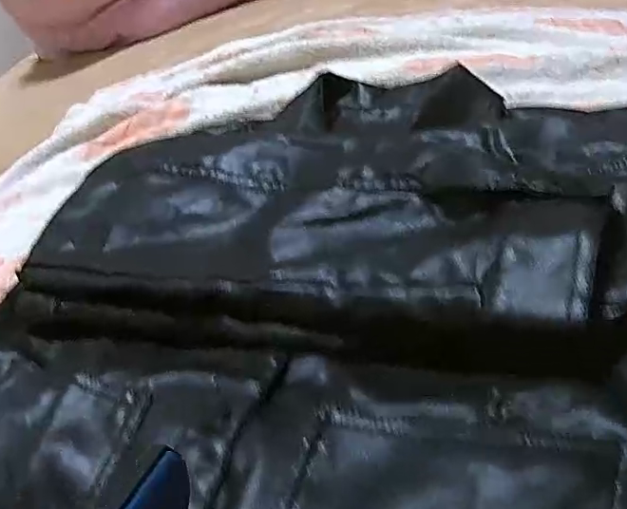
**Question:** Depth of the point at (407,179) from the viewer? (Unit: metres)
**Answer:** around 0.318 m

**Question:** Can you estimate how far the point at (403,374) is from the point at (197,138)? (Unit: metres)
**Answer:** around 0.261 m

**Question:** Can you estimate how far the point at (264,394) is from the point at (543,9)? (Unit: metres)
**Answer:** around 0.596 m

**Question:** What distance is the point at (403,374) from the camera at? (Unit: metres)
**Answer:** around 0.262 m

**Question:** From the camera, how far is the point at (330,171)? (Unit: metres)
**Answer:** around 0.345 m

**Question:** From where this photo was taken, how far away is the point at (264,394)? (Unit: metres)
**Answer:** around 0.269 m

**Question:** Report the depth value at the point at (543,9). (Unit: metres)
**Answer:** around 0.629 m

